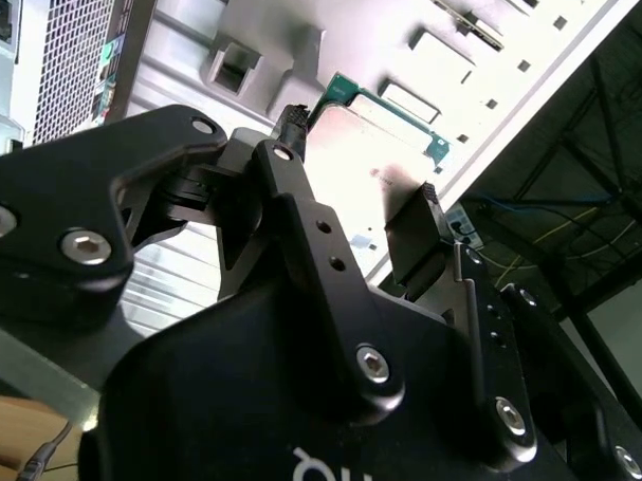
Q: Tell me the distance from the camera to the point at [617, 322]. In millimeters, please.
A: ~1222 mm
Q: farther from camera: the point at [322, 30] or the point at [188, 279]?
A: the point at [188, 279]
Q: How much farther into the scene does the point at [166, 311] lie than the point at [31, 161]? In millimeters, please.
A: ~501 mm
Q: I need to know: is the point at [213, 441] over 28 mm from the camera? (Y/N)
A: Y
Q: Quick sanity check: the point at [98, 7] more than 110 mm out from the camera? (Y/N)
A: Y
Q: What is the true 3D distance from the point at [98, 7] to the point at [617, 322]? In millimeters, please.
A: ~1453 mm
